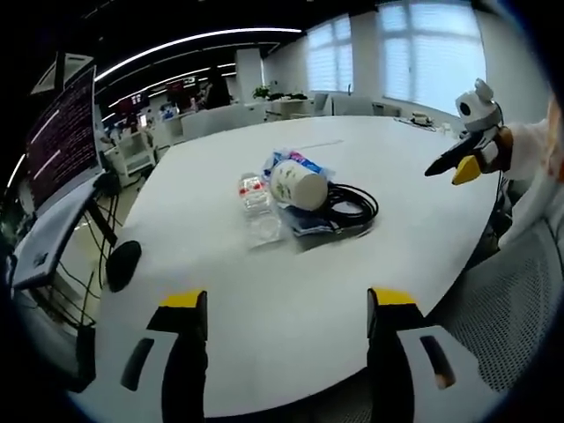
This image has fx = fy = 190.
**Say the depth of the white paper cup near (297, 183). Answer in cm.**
24.3 centimetres.

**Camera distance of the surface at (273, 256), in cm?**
25.4 centimetres.

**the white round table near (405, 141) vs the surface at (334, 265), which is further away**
The white round table near (405, 141).

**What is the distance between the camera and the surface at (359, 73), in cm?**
248.2 centimetres.

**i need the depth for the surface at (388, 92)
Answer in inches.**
85.4 inches.

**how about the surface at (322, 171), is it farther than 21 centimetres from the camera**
Yes.

